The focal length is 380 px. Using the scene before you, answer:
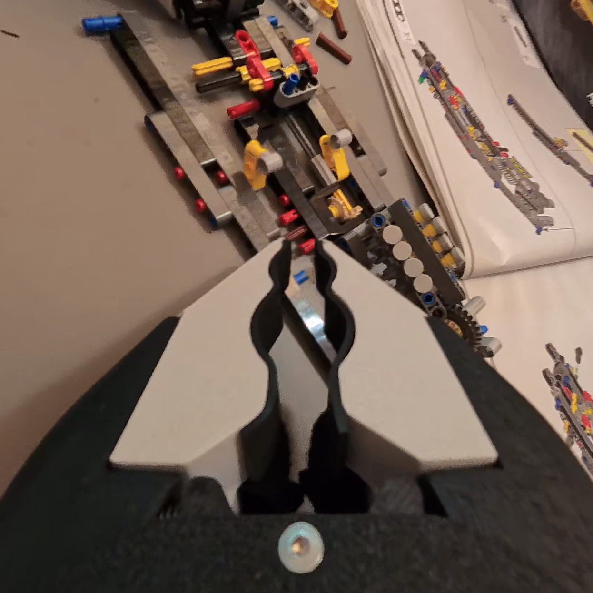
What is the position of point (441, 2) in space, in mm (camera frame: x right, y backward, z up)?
(117, -293, 234)

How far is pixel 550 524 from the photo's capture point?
0.056 metres

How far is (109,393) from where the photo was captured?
0.255 feet

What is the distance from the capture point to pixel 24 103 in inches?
5.70

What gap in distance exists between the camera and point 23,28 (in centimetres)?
15.1

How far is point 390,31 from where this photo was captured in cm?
25.1

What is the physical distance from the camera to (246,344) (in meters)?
0.088

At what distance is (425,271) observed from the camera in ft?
0.579

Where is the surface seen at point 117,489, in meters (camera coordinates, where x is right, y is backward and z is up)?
(-0.028, -0.062, -0.030)

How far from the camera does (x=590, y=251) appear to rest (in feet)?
0.863

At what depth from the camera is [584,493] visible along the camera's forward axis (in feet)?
0.193
